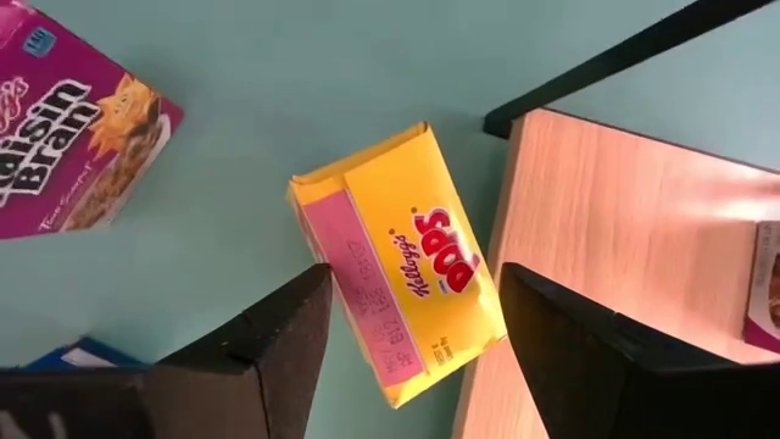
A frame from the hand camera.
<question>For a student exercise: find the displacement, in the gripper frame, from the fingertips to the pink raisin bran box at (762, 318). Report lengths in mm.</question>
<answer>The three-part move needed to put the fingertips on the pink raisin bran box at (762, 318) is 193 millimeters to the right, 74 millimeters down and 89 millimeters forward.</answer>
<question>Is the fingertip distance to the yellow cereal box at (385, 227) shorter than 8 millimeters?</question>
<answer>No</answer>
